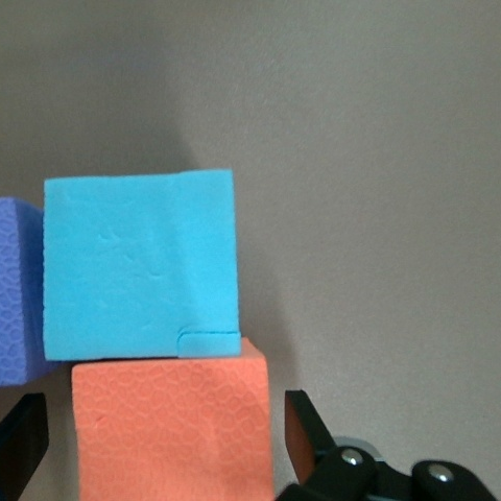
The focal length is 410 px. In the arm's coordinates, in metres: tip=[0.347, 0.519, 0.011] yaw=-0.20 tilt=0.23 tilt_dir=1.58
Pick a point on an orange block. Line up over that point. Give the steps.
Orange block: pixel (175, 428)
Where the gripper would land: (166, 399)
Gap right in the image: about 0.008 m
Gap up in the image: about 0.003 m
Image right, in the arm's axes = (cos(yaw), sin(yaw)) = (cos(-0.20), sin(-0.20)) = (0.980, -0.199)
Image up, in the arm's axes = (-sin(yaw), cos(yaw)) = (0.199, 0.980)
Move = gap right * image right + gap up * image up = 0.008 * (0.980, -0.199) + 0.003 * (0.199, 0.980) = (0.008, 0.001) m
Target = tip + move = (0.347, 0.519) + (0.008, 0.001) = (0.355, 0.520) m
Length of the move = sqrt(0.008^2 + 0.001^2) = 0.008 m
Lined up already (within 0.02 m)? 0.008 < 0.02, so yes
